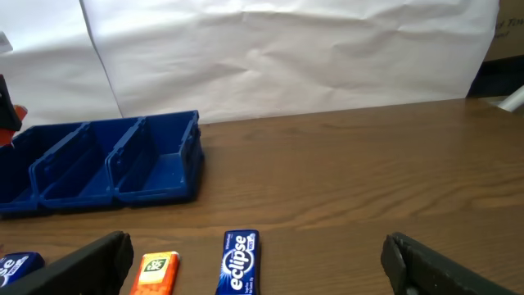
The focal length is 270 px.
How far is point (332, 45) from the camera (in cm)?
55.2
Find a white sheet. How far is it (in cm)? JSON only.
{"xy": [235, 58], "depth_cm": 55.2}
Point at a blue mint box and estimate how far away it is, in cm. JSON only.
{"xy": [241, 256], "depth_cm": 26.7}
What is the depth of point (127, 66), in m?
0.55
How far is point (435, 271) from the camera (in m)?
0.07
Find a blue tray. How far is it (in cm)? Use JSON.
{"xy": [88, 164], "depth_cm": 44.9}
